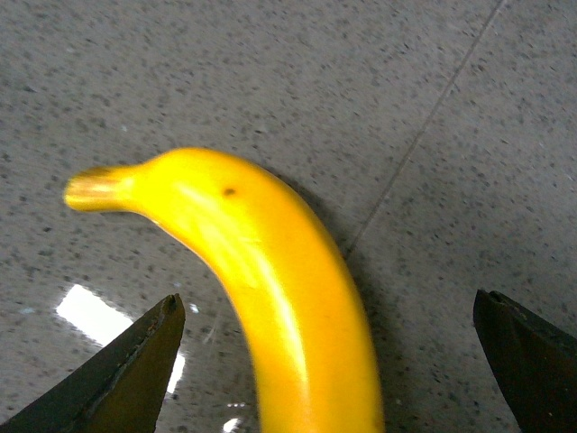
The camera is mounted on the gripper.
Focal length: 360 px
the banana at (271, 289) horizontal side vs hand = left
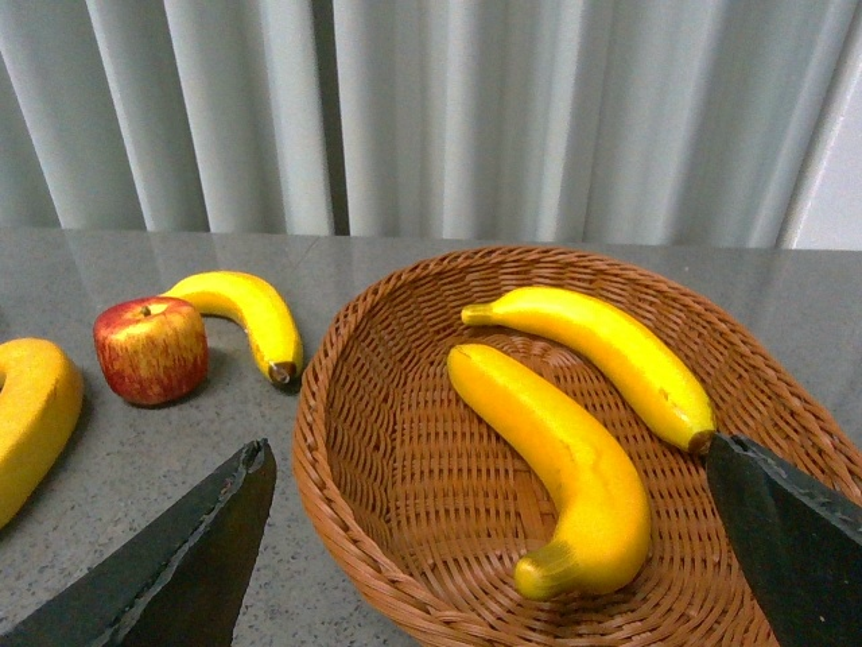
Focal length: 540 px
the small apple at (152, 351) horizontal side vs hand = left
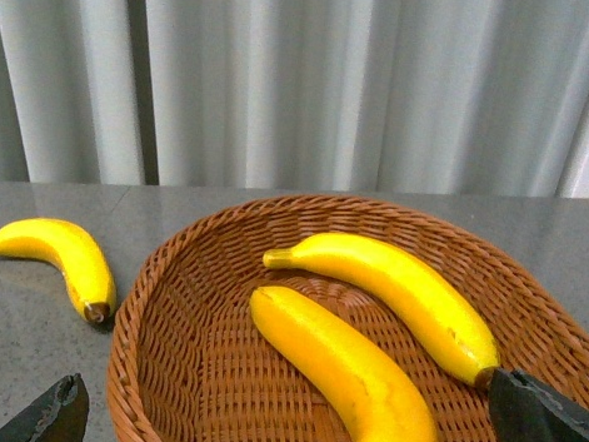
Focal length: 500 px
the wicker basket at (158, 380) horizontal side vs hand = left
